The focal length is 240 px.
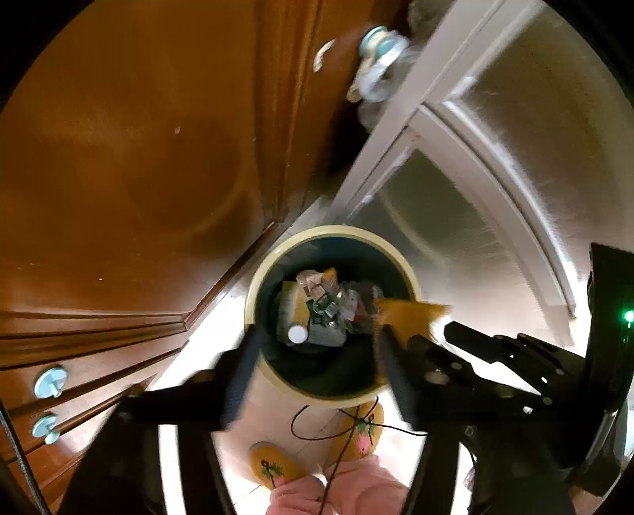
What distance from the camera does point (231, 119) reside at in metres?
0.118

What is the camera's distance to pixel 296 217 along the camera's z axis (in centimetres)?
48.7

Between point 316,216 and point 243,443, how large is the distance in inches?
21.06

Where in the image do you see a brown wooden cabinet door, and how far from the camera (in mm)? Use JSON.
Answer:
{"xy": [139, 159], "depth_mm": 83}

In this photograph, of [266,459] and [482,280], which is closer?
[482,280]

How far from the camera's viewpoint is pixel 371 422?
0.461m

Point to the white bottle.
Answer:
[297, 335]

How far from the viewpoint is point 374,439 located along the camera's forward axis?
44.6cm

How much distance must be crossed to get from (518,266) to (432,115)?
6.92 inches

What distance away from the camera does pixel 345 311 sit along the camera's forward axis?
1.467ft

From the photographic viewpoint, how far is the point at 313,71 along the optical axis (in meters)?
0.127

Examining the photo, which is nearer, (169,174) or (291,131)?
(169,174)

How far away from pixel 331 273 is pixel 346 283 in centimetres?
4.1

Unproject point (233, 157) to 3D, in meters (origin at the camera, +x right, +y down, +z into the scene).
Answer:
(-0.059, -0.080, 0.156)

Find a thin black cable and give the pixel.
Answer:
[337,436]

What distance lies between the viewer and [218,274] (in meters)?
0.351

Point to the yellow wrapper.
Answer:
(408, 315)

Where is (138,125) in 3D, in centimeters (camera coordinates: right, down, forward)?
(-7.4, -6.0, 6.8)

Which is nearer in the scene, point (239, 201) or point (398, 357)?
point (398, 357)

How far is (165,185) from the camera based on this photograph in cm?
11.6

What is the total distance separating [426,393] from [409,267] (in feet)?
0.940
